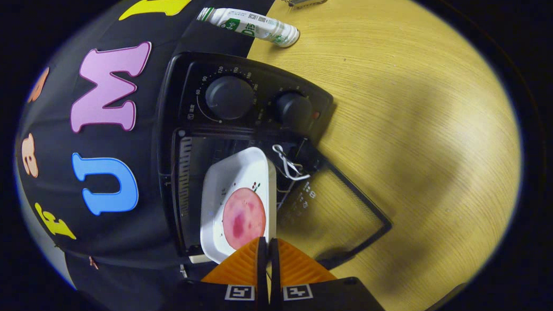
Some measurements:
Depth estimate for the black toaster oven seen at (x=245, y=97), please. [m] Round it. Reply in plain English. The distance from the camera to the black toaster oven seen at (x=245, y=97) is 0.13 m.
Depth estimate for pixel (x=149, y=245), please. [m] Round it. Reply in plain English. The distance from the camera to pixel (x=149, y=245) is 0.60 m.
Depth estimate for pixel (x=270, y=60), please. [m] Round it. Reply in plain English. The distance from the camera to pixel (x=270, y=60) is 0.35 m.
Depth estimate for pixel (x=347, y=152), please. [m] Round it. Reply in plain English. The distance from the camera to pixel (x=347, y=152) is 0.21 m.
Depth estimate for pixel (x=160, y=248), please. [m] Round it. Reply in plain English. The distance from the camera to pixel (x=160, y=248) is 0.64 m.
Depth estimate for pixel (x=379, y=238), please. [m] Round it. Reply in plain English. The distance from the camera to pixel (x=379, y=238) is 0.17 m.
